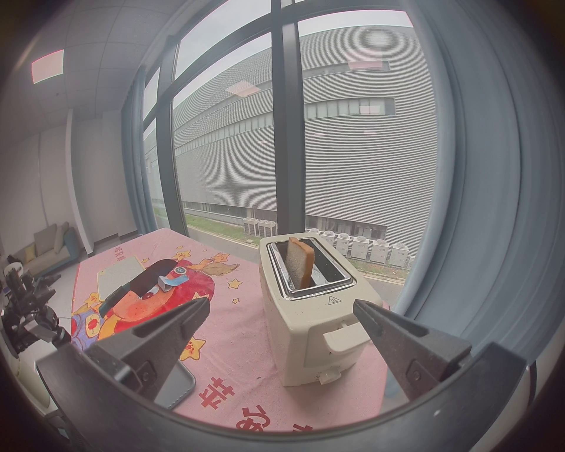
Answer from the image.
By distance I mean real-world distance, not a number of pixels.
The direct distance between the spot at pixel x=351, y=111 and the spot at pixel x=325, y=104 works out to 0.123 meters.
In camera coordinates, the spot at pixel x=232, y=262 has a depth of 0.523 meters.
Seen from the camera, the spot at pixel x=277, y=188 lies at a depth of 0.694 meters.
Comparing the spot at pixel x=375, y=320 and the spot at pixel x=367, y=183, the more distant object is the spot at pixel x=367, y=183.
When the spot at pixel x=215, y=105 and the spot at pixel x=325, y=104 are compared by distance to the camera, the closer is the spot at pixel x=325, y=104.
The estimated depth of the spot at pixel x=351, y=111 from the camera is 0.518 meters.
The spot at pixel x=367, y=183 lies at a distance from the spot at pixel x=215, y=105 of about 1.150 meters.
